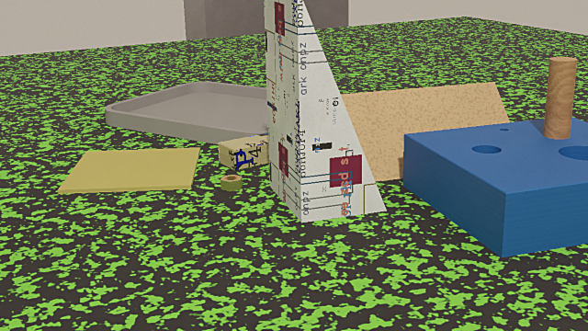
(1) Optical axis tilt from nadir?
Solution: 72 degrees
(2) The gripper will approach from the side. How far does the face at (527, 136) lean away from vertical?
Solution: 90 degrees
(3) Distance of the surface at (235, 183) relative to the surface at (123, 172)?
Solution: 8.7cm
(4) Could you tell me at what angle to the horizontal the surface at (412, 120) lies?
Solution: 44 degrees
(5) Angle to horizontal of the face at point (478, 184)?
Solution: 89 degrees
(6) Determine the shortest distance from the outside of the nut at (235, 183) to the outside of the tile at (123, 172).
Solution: 2.0cm
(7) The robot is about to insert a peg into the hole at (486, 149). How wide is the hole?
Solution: 1.7cm
